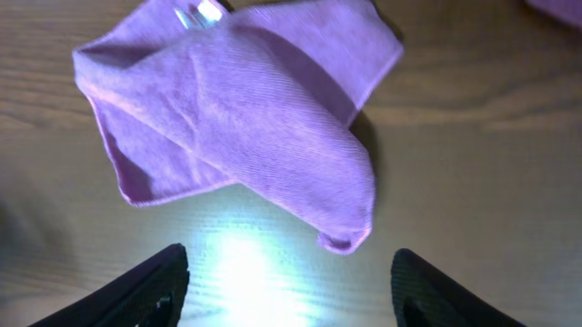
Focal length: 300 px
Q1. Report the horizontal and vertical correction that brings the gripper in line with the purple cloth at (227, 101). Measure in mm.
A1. 49 mm to the left and 18 mm up

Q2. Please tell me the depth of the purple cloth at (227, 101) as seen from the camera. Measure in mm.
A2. 233 mm

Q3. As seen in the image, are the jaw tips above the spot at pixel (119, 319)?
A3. yes

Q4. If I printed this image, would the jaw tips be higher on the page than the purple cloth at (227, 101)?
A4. no

